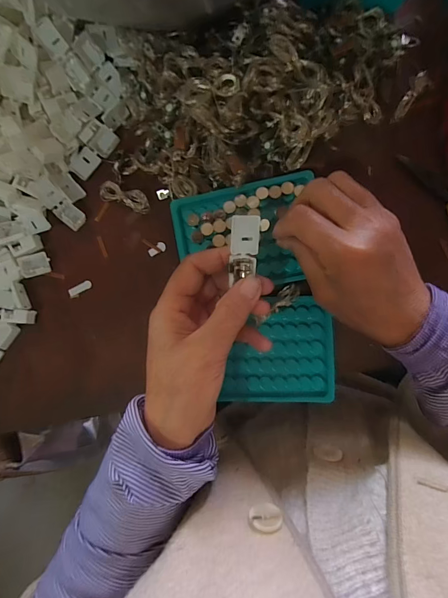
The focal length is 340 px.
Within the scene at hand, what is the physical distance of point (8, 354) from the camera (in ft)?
1.091

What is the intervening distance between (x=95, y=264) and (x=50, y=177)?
3.65 inches

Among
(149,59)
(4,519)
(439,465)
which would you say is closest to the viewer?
(439,465)

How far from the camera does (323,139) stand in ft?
1.031

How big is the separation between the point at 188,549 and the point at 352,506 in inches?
4.44

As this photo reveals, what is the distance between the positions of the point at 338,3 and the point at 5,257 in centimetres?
39.6

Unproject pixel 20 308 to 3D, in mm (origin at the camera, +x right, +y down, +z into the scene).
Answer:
(-192, 9, 323)

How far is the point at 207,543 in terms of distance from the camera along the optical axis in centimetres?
21.7

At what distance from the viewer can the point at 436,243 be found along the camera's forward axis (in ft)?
1.045

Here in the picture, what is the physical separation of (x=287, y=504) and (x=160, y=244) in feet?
0.807

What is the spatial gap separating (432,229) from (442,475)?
0.207 metres

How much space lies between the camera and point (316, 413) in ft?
1.128

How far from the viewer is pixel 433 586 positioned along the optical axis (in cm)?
18.0

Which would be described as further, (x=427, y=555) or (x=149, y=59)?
(x=149, y=59)

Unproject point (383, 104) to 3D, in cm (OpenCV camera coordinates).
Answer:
(14.9, -18.2, 32.1)

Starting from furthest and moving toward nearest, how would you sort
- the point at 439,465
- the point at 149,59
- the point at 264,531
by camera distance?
the point at 149,59, the point at 439,465, the point at 264,531

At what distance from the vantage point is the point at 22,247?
329mm

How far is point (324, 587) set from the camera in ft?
0.624

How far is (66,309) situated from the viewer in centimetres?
33.6

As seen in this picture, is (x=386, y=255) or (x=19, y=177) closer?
(x=386, y=255)

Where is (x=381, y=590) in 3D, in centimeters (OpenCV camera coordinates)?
(8.8, 16.2, 19.1)

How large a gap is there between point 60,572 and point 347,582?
213 mm

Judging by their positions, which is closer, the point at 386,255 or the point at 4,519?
the point at 386,255
